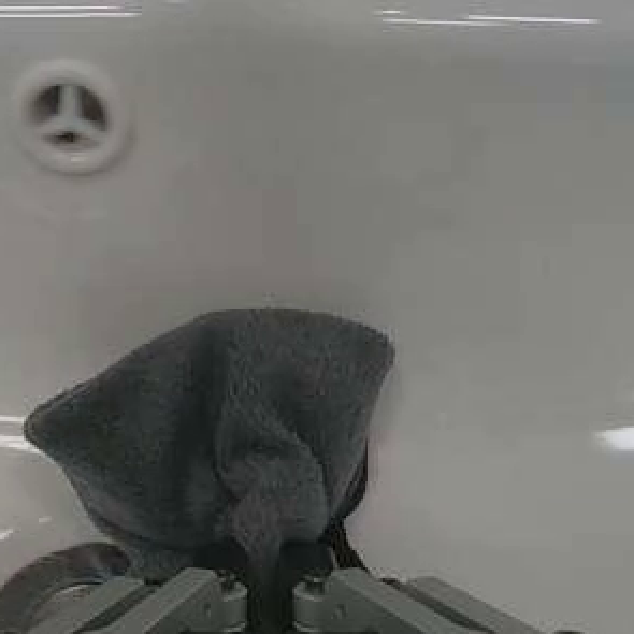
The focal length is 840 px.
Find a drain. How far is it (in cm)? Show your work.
Location: (71, 114)
Edges: (16, 117), (127, 117)
Size in the image = 127 - 16 = 111 px
Real size ~ 2.8 cm
Distance = focal length * real size / size in the image = 840 * 2.8 / 111 = 21.2 cm
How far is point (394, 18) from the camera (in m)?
0.197
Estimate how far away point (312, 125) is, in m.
0.207
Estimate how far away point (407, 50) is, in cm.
19.8
